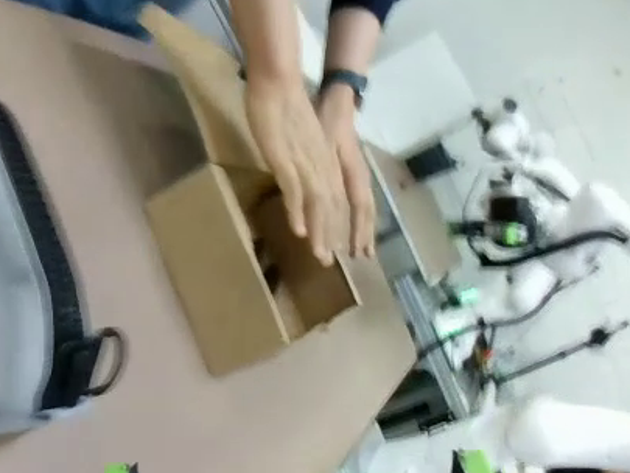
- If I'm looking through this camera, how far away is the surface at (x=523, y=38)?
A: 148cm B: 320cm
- B
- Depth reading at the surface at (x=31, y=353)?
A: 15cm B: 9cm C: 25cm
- C
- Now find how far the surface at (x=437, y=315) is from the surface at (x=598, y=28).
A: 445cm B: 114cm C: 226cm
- C
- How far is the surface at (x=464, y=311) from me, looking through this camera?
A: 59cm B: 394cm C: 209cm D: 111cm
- C
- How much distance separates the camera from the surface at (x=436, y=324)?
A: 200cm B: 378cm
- A
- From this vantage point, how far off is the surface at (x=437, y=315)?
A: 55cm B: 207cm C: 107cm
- B
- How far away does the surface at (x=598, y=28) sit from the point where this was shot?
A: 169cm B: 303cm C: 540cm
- B
